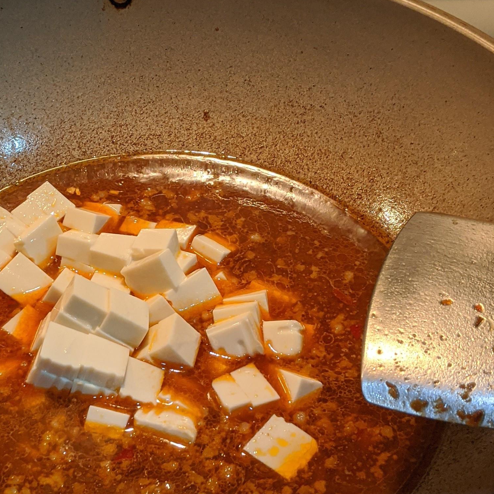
**Give me the depth of the white tofu cube seen at [281, 447].**
The estimated depth of the white tofu cube seen at [281, 447] from the camera is 14.2 in.

**What distance separates the white tofu cube seen at [281, 447] from point [184, 71]?**
The vector from the white tofu cube seen at [281, 447] to point [184, 71] has a length of 7.9 in.

**Point [87, 219] is how far from the camera?**
The camera is separated from point [87, 219] by 16.8 in.

**Looking at this photo, what's the depth of point [137, 117]?**
The estimated depth of point [137, 117] from the camera is 18.3 in.

**What is the Euclidean distance between point [87, 219] and point [137, 117]?**
Point [87, 219] and point [137, 117] are 2.8 in apart.

**What is the depth value of point [262, 84]?**
Point [262, 84] is at a depth of 17.9 in.

**depth of point [184, 71]**
Along the camera's viewing axis, point [184, 71] is 18.0 in out.

